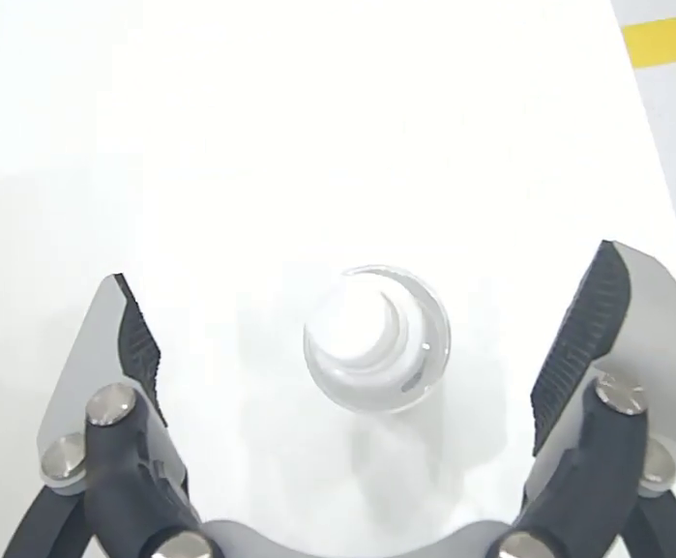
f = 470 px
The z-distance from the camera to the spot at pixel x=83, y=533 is 0.08 m.
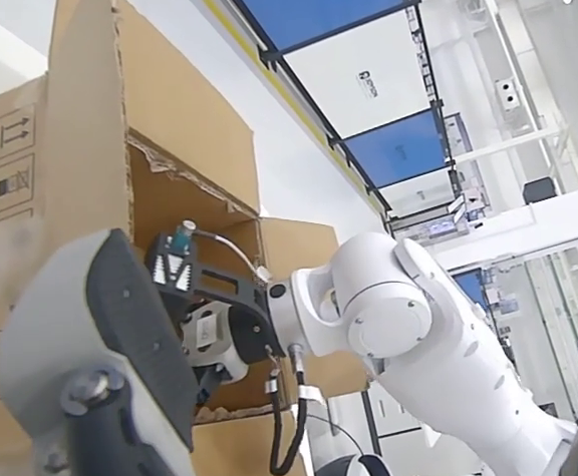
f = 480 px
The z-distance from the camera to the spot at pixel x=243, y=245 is 0.58 m.
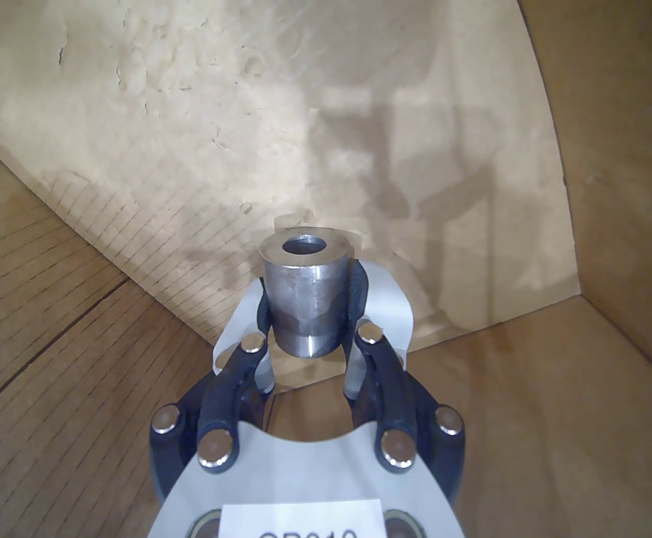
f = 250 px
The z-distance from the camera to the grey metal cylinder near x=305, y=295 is 0.09 m.
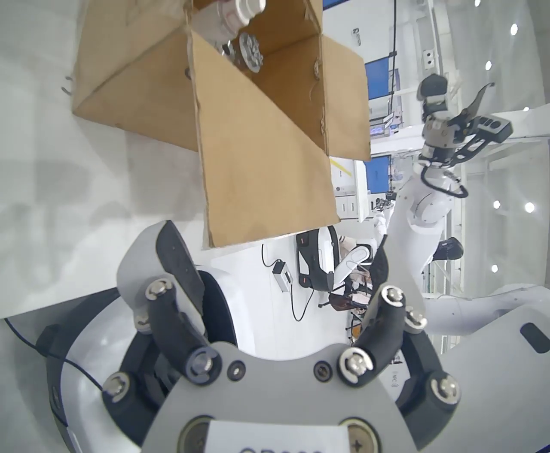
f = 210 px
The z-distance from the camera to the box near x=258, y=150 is 0.15 m.
